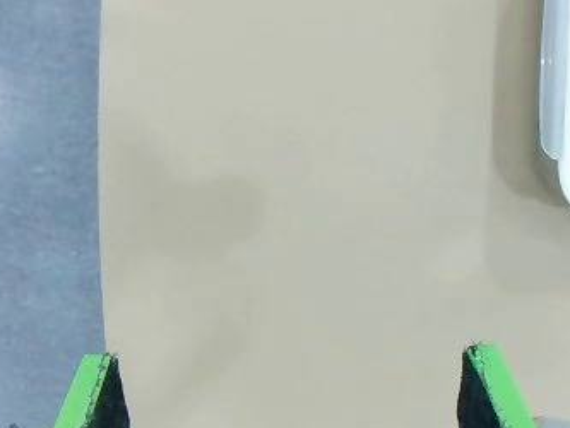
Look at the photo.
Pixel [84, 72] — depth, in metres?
1.148 m

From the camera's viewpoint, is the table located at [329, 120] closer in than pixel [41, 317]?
yes

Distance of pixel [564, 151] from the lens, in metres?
0.329 m

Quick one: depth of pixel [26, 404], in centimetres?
130.2 cm

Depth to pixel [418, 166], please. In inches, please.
14.1 in

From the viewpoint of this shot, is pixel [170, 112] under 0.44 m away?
yes

